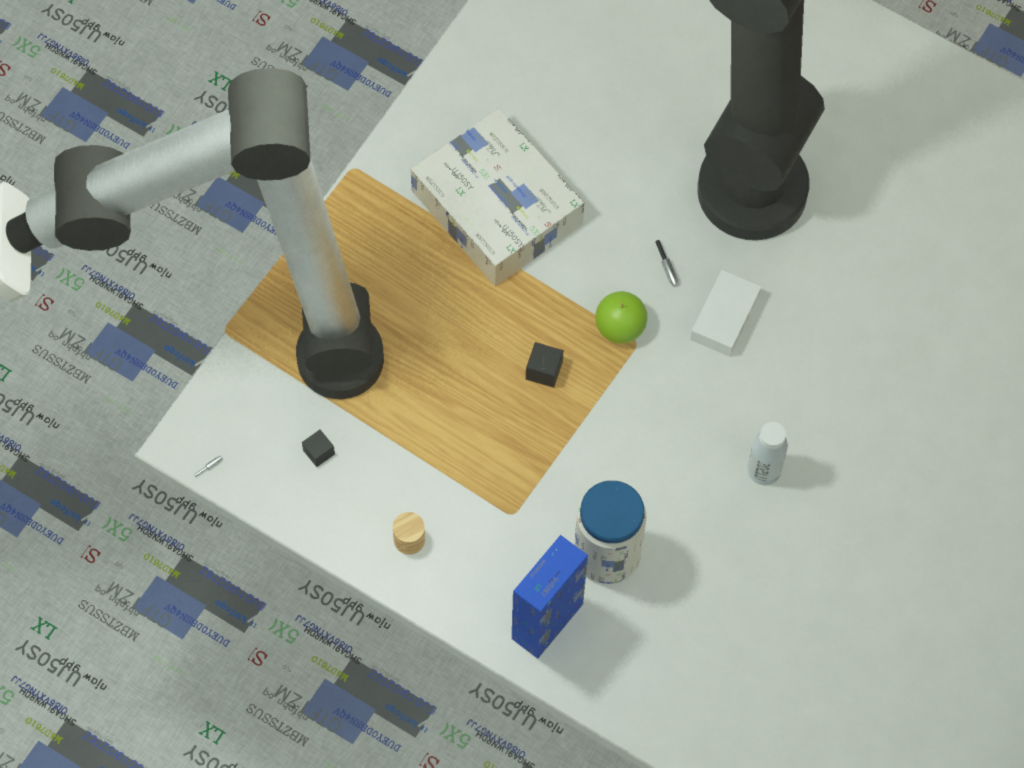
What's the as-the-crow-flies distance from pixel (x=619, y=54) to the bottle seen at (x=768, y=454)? around 2.1 feet
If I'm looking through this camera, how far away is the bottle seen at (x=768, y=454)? around 11.3 feet
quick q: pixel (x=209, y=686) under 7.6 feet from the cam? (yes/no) no
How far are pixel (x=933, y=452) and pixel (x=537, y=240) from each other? around 1.8 feet
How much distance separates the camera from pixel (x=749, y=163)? around 11.5 feet
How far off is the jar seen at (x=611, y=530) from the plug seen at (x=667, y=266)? around 1.4 feet
